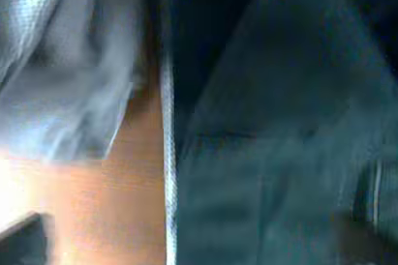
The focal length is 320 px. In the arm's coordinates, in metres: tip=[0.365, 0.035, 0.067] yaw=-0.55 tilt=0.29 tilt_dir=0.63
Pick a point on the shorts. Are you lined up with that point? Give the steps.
Shorts: pixel (301, 137)
Where the gripper would land: (177, 153)
Gap right in the image ≈ 0.070 m
Gap up in the image ≈ 0.008 m
Image right, in the arm's axes = (cos(yaw), sin(yaw)) = (cos(-0.55), sin(-0.55)) = (0.853, -0.523)
Image up, in the arm's axes = (-sin(yaw), cos(yaw)) = (0.523, 0.853)
Move = gap right × image right + gap up × image up = 0.070 × (0.853, -0.523) + 0.008 × (0.523, 0.853) = (0.064, -0.030) m
Target = tip + move = (0.365, 0.035) + (0.064, -0.030) = (0.429, 0.005) m
Distance to move = √(0.064² + (-0.030)²) = 0.071 m
Lined up (within 0.02 m)? 0.071 ≥ 0.02, so no
